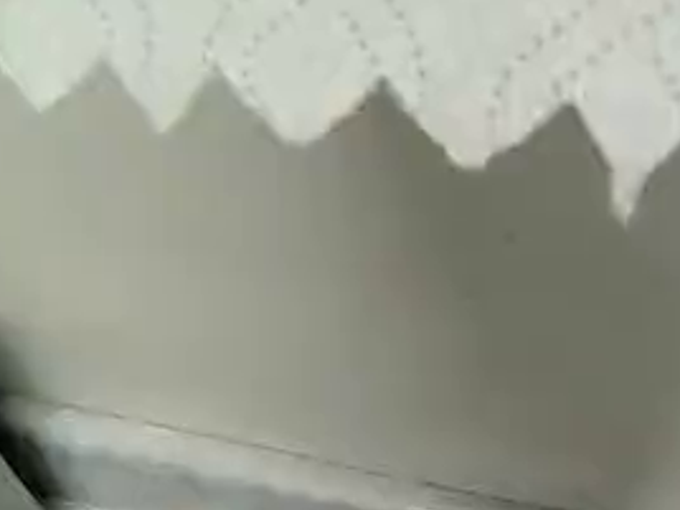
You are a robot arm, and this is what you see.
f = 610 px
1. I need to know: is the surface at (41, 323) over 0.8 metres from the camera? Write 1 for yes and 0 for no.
0
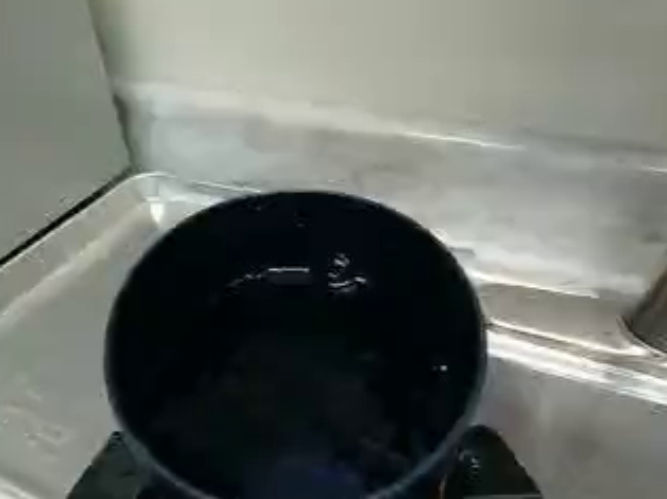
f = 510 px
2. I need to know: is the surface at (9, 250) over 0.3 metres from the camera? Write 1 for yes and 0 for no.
1
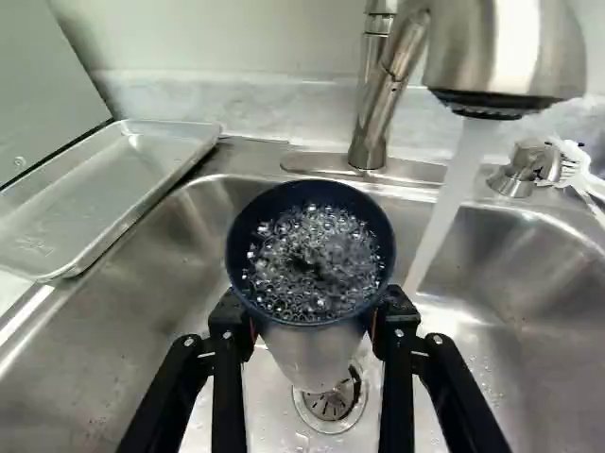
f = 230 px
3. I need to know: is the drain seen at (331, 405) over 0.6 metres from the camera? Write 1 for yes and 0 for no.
0
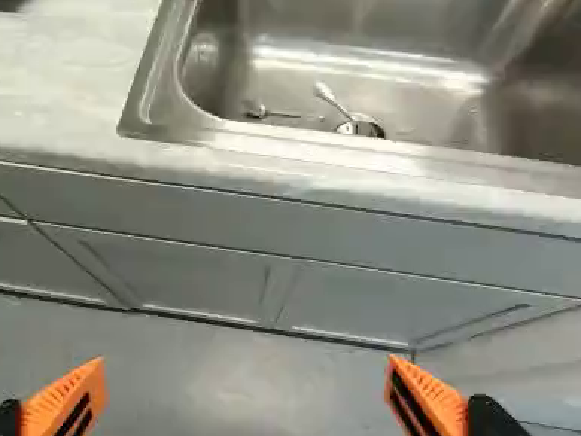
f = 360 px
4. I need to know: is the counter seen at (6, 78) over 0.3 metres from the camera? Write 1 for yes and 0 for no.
1
